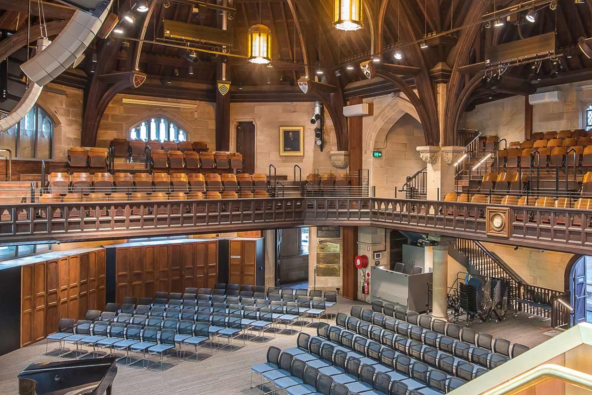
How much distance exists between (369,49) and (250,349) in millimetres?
9732

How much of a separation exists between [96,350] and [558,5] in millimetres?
14014

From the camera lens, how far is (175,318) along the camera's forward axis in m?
13.7

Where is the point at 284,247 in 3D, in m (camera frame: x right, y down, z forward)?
(-0.31, 2.10, 22.12)

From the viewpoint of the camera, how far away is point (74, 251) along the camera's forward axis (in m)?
15.7

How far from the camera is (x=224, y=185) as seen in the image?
16948 millimetres

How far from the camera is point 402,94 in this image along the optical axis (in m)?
16.5

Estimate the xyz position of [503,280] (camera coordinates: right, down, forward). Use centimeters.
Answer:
(596, 239, 1412)

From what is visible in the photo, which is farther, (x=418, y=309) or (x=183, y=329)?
(x=418, y=309)

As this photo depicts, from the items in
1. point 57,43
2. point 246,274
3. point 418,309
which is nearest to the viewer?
point 57,43

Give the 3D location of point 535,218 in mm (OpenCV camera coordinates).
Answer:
(5227, 457, 10647)

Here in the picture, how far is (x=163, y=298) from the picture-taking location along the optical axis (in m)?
16.4

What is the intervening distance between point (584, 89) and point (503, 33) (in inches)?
129

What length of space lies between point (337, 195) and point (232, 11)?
659cm

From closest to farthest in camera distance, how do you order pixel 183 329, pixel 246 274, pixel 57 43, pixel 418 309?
pixel 57 43, pixel 183 329, pixel 418 309, pixel 246 274

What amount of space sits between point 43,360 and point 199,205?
505 centimetres

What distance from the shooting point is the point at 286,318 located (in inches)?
540

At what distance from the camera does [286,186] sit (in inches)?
745

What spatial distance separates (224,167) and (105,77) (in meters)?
4.39

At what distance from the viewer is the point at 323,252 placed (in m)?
18.4

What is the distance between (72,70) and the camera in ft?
58.5

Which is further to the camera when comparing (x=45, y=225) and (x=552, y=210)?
(x=45, y=225)

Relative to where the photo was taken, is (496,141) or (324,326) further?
(496,141)
